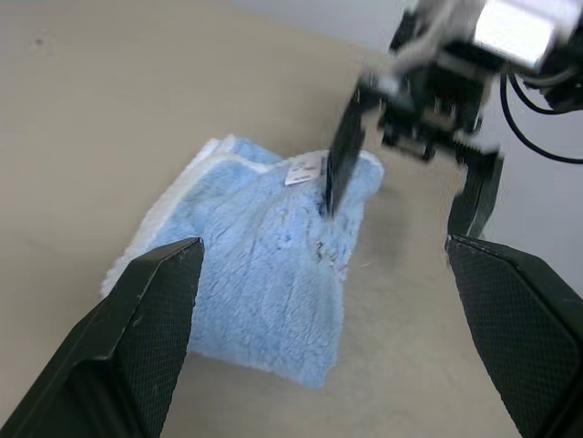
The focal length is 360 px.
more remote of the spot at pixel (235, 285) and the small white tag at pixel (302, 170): The small white tag at pixel (302, 170)
